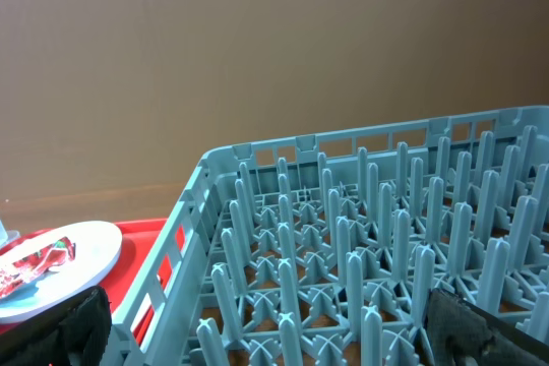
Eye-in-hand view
Input: right or left: which way should the plate near x=95, y=235 be moved, in this photo, to come into line with the gripper?
Output: right
Input: Is the gripper's fingertip position short of the red wrapper near x=20, y=272 after moving 17 cm forward? True or false?
Output: true
Input: Tell me if the gripper is on the right or left side of the red wrapper near x=20, y=272 as shown in the photo.
Output: right
Input: Is it true that advancing the gripper 10 cm would make its fingertips overshoot the plate near x=95, y=235? True or false?
Output: false
